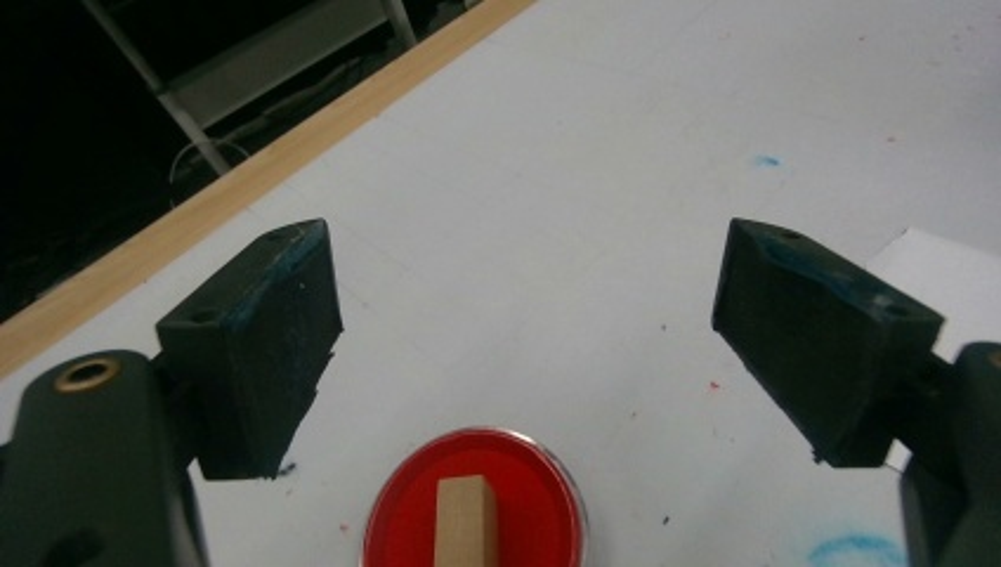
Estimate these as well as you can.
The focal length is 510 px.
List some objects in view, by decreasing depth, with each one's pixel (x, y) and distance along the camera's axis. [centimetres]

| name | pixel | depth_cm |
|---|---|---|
| white paper sheet | [959, 282] | 20.5 |
| red round dish | [539, 506] | 17.6 |
| wooden block | [466, 535] | 15.0 |

